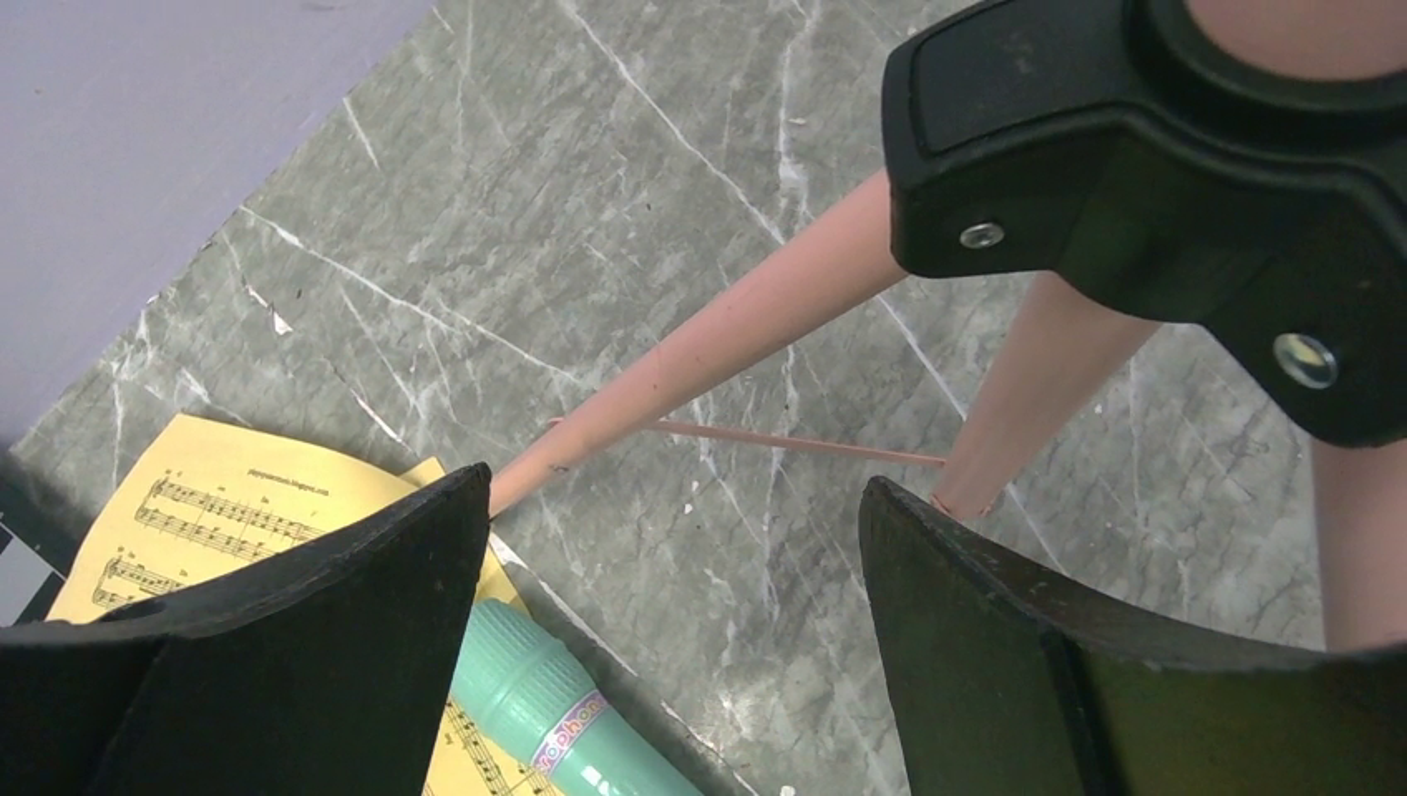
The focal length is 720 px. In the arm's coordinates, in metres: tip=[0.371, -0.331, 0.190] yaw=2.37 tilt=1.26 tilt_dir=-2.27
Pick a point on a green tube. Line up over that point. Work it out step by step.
Green tube: pixel (548, 713)
Spot straight below the gripper: (770, 583)
Gap right in the picture ≈ -0.082 m
Gap up in the picture ≈ -0.052 m
Picture right, in the arm's axes = (cos(yaw), sin(yaw)) = (cos(2.37), sin(2.37)) = (-0.717, 0.697)
Picture up, in the arm's axes = (-sin(yaw), cos(yaw)) = (-0.697, -0.717)
Move = gap right × picture right + gap up × picture up = -0.082 × (-0.717, 0.697) + (-0.052) × (-0.697, -0.717) = (0.095, -0.020) m
New position = tip + move = (0.371, -0.331) + (0.095, -0.020) = (0.466, -0.351) m
Length of the move = √(0.095² + (-0.020)²) = 0.097 m
Already lined up (within 0.02 m)? 0.097 ≥ 0.02, so no
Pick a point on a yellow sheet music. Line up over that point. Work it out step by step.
Yellow sheet music: pixel (216, 498)
Spot straight below the gripper: (770, 583)
Gap right in the picture ≈ -0.274 m
Gap up in the picture ≈ 0.042 m
Picture right, in the arm's axes = (cos(yaw), sin(yaw)) = (cos(2.37), sin(2.37)) = (-0.717, 0.697)
Picture up, in the arm's axes = (-sin(yaw), cos(yaw)) = (-0.697, -0.717)
Move = gap right × picture right + gap up × picture up = -0.274 × (-0.717, 0.697) + 0.042 × (-0.697, -0.717) = (0.167, -0.221) m
New position = tip + move = (0.371, -0.331) + (0.167, -0.221) = (0.538, -0.552) m
Length of the move = √(0.167² + (-0.221)²) = 0.277 m
Already lined up (within 0.02 m)? 0.277 ≥ 0.02, so no
